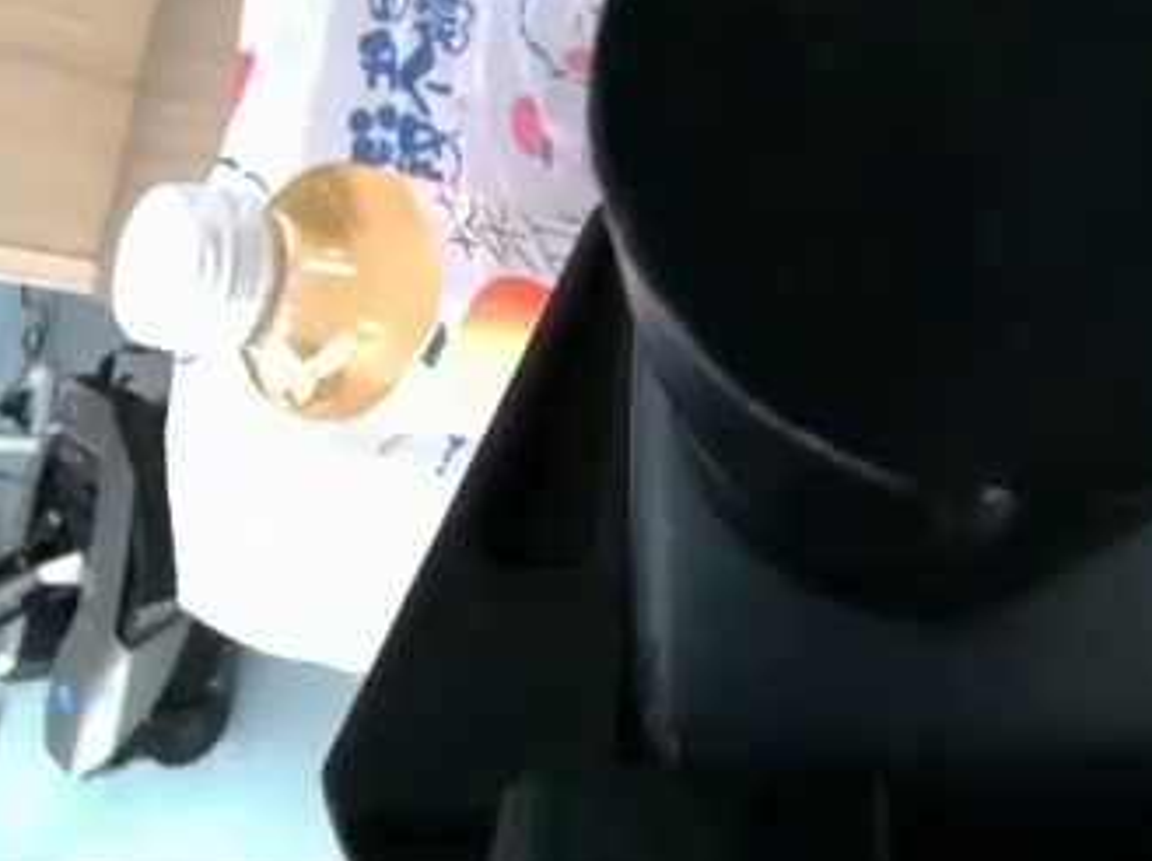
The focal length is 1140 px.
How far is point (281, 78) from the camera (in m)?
0.382
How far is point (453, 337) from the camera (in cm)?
29.7
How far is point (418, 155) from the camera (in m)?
0.429
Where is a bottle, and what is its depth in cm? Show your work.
Position in the image: (372, 281)
Endpoints: (298, 413), (367, 167)
Span in the image = √((367 - 298)² + (413 - 167)²) = 255 px
Physical span ≈ 6.6 cm
Depth = focal length × physical span / span in the image = 1140 × 6.6 / 255 = 29.5 cm
